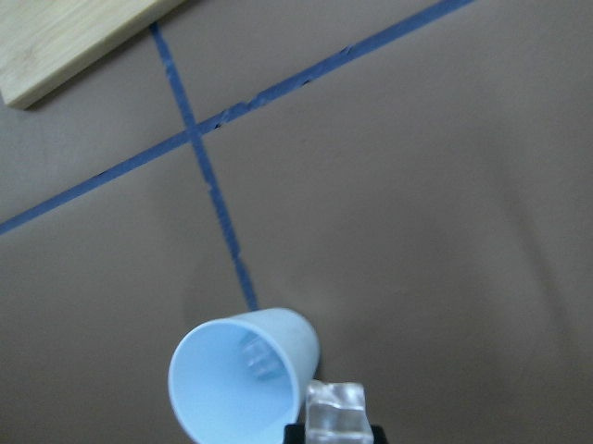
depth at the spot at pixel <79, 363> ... 0.374 meters
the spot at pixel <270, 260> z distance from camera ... 0.314 meters
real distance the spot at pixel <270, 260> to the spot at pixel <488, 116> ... 0.175 meters
